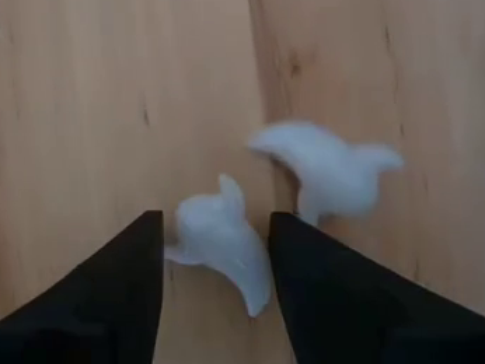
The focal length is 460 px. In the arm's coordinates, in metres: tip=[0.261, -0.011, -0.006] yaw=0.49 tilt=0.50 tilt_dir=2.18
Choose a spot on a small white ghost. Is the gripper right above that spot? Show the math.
Small white ghost: at (219, 242)
Where the gripper would land: (226, 235)
Gap right in the image ≈ -0.002 m
Gap up in the image ≈ -0.001 m
Image right, in the arm's axes = (cos(yaw), sin(yaw)) = (cos(0.49), sin(0.49)) = (0.882, 0.471)
Image up, in the arm's axes = (-sin(yaw), cos(yaw)) = (-0.471, 0.882)
Move = gap right · image right + gap up · image up = -0.002 · (0.882, 0.471) + (-0.001) · (-0.471, 0.882) = (-0.001, -0.002) m
Target = tip + move = (0.261, -0.011) + (-0.001, -0.002) = (0.260, -0.013) m
Distance to move = √((-0.001)² + (-0.002)²) = 0.002 m
Lined up (within 0.02 m)? 0.002 < 0.02, so yes
